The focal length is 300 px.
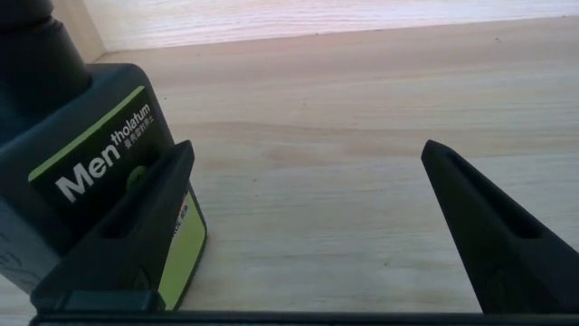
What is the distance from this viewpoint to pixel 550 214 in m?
0.158

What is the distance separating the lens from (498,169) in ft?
0.612

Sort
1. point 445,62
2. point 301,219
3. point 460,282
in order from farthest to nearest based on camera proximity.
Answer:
point 445,62, point 301,219, point 460,282

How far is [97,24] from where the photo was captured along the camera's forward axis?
0.414m

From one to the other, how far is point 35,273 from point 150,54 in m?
0.384

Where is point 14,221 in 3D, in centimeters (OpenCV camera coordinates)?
(-6.8, 1.4, 7.4)

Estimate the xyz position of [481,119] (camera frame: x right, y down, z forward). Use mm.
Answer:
(150, -34, 229)

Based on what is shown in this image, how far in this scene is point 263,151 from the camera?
22.0cm

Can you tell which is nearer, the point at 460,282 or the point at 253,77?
the point at 460,282

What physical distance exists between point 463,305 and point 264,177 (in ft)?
0.413

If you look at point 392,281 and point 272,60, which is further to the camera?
point 272,60

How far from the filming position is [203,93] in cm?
29.9

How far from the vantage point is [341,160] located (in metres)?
0.204

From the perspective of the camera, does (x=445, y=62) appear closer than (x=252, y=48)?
Yes

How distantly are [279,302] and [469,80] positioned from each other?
0.267 m

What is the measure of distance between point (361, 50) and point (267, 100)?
151 mm

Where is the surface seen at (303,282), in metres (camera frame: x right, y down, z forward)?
(0.007, 0.055, 0.139)

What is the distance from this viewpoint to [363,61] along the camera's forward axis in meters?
0.328

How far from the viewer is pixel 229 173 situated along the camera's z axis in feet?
0.667

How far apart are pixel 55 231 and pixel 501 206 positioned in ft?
0.408

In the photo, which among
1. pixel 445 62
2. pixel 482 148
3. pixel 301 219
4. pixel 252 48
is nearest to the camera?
pixel 301 219

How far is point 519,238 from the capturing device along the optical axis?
0.244ft

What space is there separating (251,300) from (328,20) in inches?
14.51
